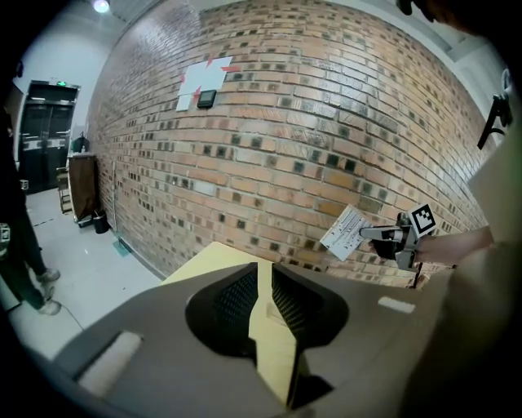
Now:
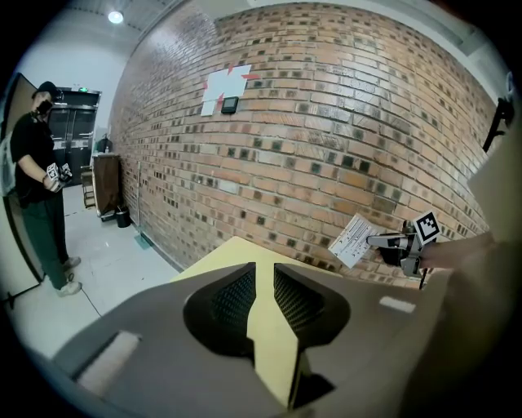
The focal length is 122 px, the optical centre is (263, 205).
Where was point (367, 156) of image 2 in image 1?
[353, 154]
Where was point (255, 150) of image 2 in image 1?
[233, 148]
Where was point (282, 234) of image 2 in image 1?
[264, 238]
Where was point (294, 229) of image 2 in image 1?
[276, 233]
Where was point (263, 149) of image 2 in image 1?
[241, 147]
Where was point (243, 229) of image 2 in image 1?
[223, 234]
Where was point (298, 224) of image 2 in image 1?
[281, 227]
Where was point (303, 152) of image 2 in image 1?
[285, 150]
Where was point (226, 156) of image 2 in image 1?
[201, 154]
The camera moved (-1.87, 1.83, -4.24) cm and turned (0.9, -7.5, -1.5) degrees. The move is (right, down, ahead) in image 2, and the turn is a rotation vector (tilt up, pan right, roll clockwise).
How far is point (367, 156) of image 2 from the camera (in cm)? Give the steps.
In image 1: (353, 154)
Lens distortion: too large to triangulate
Depth by eye ≈ 38.8 cm
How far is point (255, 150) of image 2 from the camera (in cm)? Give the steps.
In image 1: (233, 148)
Lens distortion: small
With the camera's turn undone = (233, 148) rotated by (-0.9, 7.5, 1.5) degrees = (251, 151)
Disparity in x = 251 - 255 = -4 px, too small to triangulate
Depth by eye ≈ 53.9 cm
